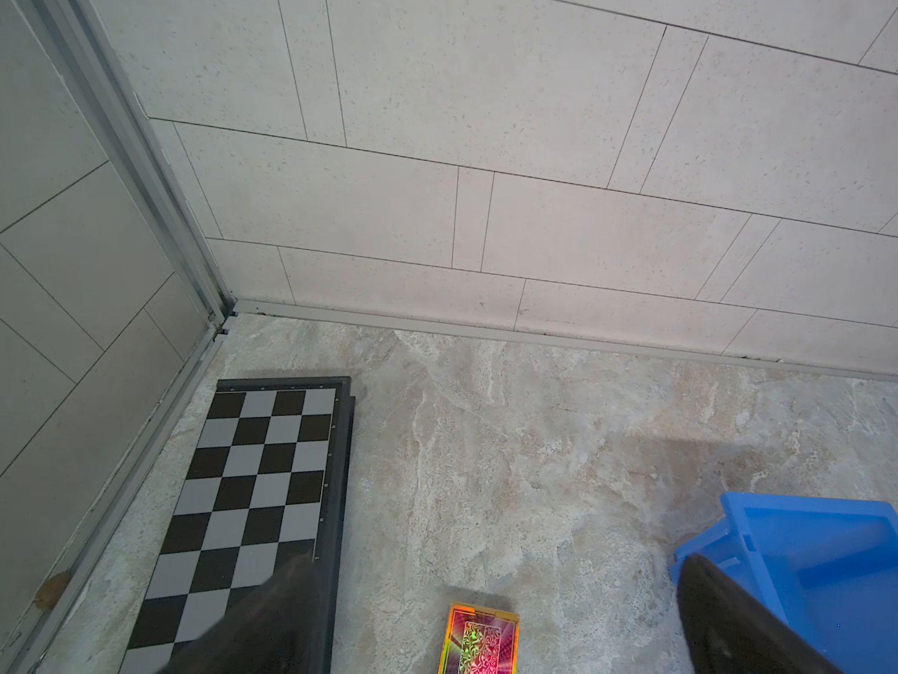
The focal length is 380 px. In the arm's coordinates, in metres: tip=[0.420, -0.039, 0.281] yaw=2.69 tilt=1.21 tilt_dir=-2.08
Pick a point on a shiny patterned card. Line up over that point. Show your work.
Shiny patterned card: at (483, 630)
Going straight down, the gripper lands at: (453, 656)
Offset right in the picture: about 0.021 m
Offset up in the picture: about 0.016 m
Picture right, in the arm's axes = (cos(yaw), sin(yaw)) = (cos(2.69), sin(2.69)) = (-0.900, 0.436)
Picture up, in the arm's axes = (-sin(yaw), cos(yaw)) = (-0.436, -0.900)
Move = offset right * picture right + offset up * picture up = 0.021 * (-0.900, 0.436) + 0.016 * (-0.436, -0.900) = (-0.026, -0.005) m
Target = tip + move = (0.420, -0.039) + (-0.026, -0.005) = (0.394, -0.044) m
Distance to move = sqrt((-0.026)^2 + (-0.005)^2) = 0.026 m
Lined up to begin with (within 0.02 m)? 0.026 >= 0.02, so no
